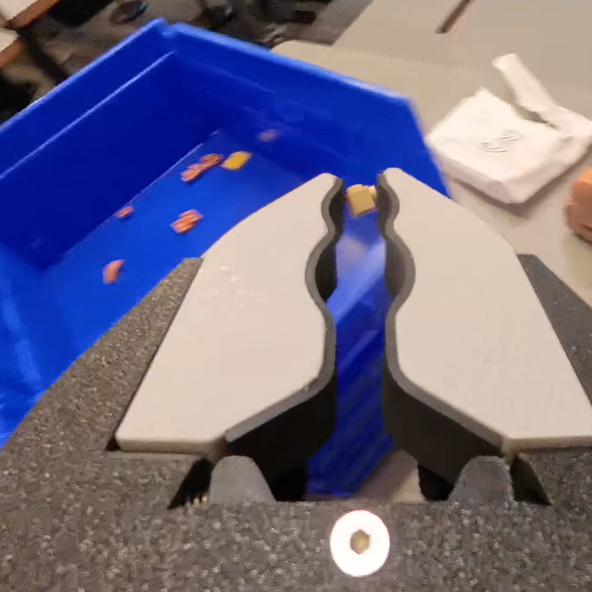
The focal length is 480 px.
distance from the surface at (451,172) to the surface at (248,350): 16in.
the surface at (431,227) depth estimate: 4in.
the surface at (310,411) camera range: 3in.
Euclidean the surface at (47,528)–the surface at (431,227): 3in.
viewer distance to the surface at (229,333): 3in.
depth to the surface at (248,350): 3in.
